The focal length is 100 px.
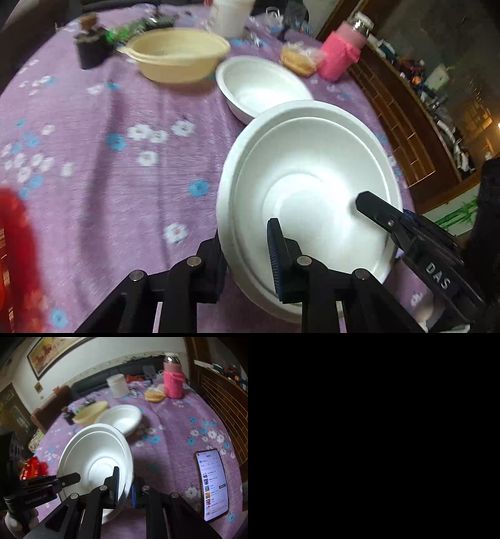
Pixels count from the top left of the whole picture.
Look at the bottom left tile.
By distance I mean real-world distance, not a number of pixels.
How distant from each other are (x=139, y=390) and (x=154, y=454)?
35.9 cm

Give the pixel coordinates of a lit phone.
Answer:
(213, 484)

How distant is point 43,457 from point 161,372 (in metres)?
1.52

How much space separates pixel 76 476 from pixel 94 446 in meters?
0.06

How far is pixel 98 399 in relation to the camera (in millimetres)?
492

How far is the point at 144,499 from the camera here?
69 millimetres

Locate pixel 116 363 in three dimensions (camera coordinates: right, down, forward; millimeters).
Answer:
(-100, -1297, 1128)

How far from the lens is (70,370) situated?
3.910ft

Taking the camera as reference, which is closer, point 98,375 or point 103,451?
point 103,451

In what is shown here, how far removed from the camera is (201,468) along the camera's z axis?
137 millimetres

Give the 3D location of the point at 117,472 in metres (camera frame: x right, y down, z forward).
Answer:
(-0.006, 0.032, 0.104)

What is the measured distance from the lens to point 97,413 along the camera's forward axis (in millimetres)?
282

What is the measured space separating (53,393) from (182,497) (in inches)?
77.40

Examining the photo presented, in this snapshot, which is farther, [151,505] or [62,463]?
[62,463]

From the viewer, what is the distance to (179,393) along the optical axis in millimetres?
277

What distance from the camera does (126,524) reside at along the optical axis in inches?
5.00

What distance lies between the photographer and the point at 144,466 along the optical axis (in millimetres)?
192

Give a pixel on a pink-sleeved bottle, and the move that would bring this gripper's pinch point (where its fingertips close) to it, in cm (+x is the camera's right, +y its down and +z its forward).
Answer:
[173,382], offset (18.0, -25.5, 11.9)
